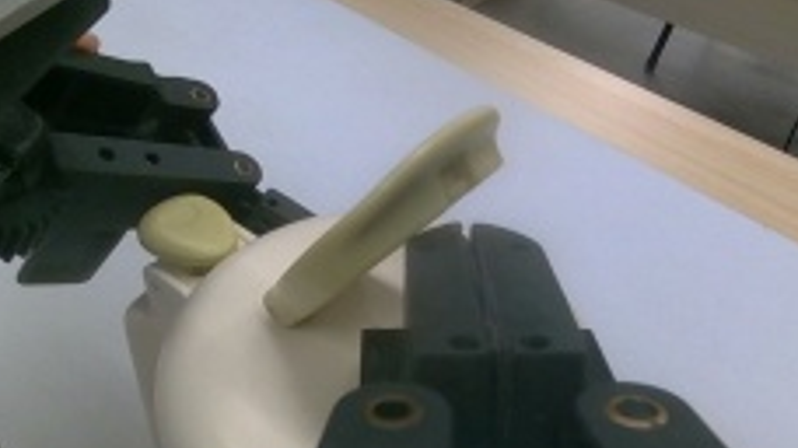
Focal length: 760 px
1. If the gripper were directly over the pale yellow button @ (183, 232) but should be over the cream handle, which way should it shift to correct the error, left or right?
Right.
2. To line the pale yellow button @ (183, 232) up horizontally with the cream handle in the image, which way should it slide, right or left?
Right.
